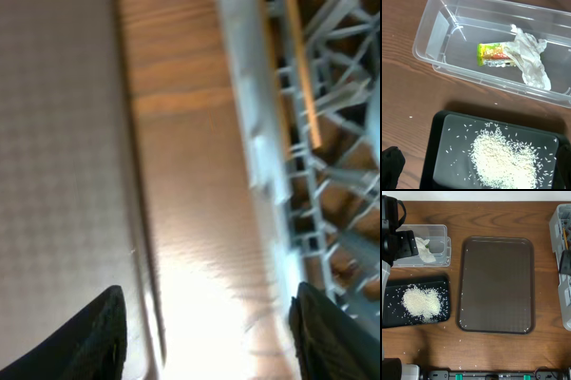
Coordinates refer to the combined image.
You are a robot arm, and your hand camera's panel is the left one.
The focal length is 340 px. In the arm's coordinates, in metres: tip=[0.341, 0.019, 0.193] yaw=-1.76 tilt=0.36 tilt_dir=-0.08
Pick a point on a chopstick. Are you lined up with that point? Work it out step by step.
Chopstick: pixel (304, 73)
Going straight down, the gripper lands at: (215, 212)
Error right in the image ≈ 0.067 m
Error up in the image ≈ 0.112 m
Image right, in the arm's axes = (cos(yaw), sin(yaw)) = (cos(-1.76), sin(-1.76)) = (-0.188, -0.982)
Image up, in the arm's axes = (-sin(yaw), cos(yaw)) = (0.982, -0.188)
Move = error right · image right + error up · image up = 0.067 · (-0.188, -0.982) + 0.112 · (0.982, -0.188) = (0.097, -0.087) m
Goal = tip + move = (0.341, 0.019) + (0.097, -0.087) = (0.438, -0.068) m
Length of the move = √(0.097² + (-0.087)²) = 0.130 m
Lined up (within 0.02 m)? 0.130 ≥ 0.02, so no
